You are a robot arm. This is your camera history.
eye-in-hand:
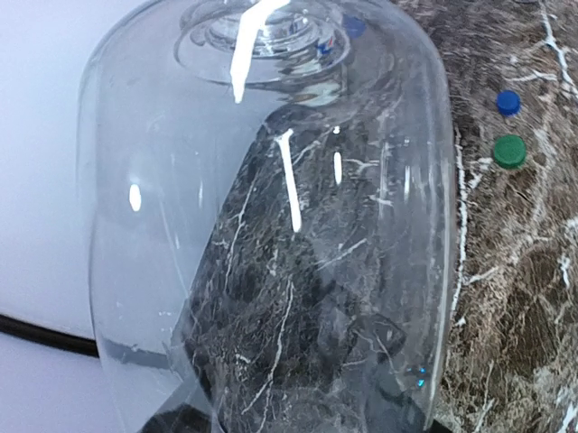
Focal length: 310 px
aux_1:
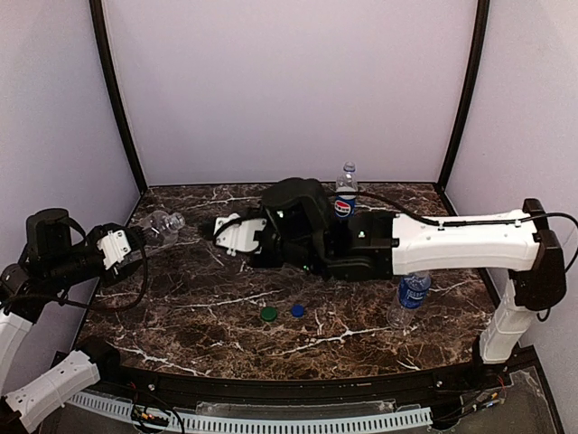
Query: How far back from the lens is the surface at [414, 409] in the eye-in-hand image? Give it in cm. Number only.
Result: 25.2
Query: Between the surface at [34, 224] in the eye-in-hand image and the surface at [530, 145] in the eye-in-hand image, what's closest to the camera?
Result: surface at [530, 145] in the eye-in-hand image
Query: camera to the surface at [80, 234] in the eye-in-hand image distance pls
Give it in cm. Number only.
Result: 51.8
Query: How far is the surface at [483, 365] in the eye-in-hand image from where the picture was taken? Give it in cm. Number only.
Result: 22.5
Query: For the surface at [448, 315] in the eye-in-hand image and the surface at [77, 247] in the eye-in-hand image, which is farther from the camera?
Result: surface at [77, 247] in the eye-in-hand image
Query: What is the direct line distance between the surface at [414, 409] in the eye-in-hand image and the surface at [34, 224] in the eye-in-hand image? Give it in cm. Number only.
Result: 66.0
